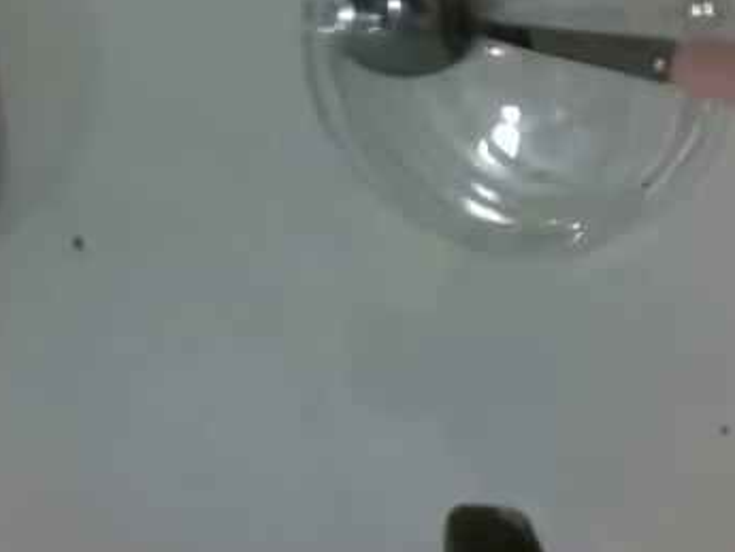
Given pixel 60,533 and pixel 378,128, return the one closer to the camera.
Pixel 378,128.
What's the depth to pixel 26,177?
0.364 meters.
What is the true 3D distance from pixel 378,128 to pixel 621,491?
0.092 meters.
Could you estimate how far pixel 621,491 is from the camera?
0.271 meters.
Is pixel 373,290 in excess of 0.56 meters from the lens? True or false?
False.
